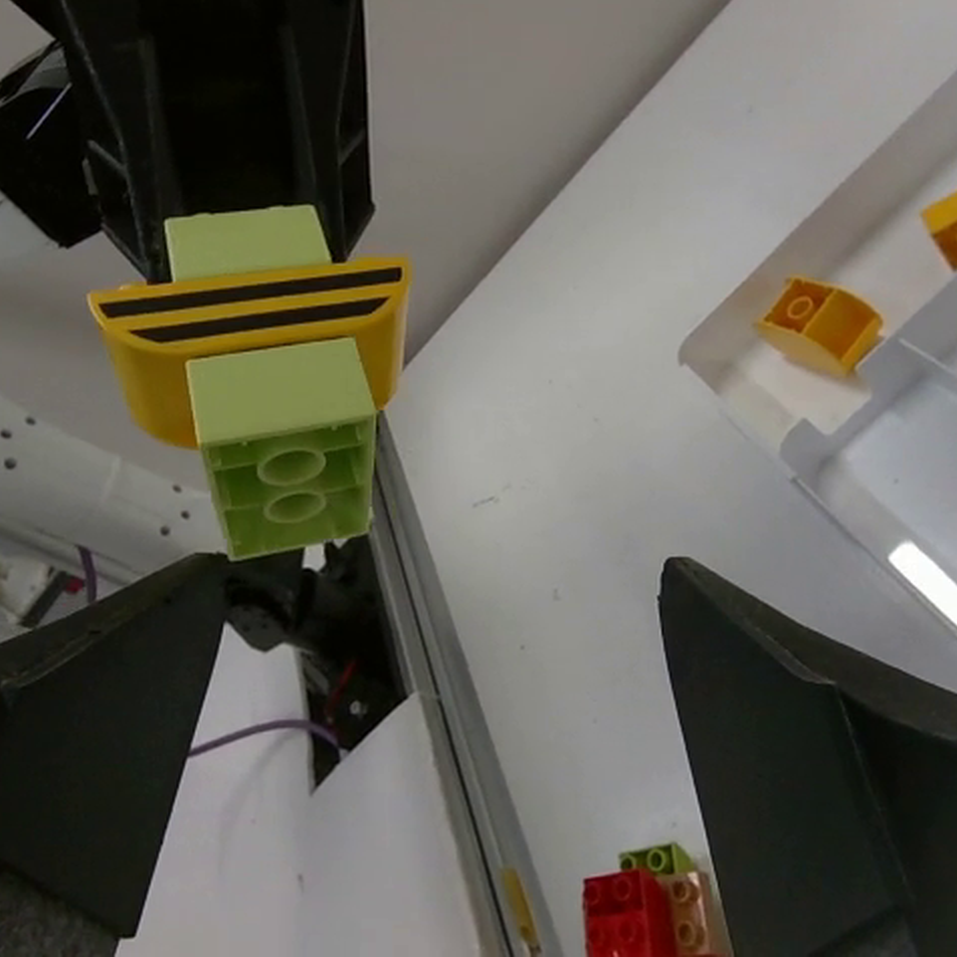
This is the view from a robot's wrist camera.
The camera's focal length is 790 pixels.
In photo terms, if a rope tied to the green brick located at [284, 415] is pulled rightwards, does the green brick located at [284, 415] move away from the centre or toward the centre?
toward the centre
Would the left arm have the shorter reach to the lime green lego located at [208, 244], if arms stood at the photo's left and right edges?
yes
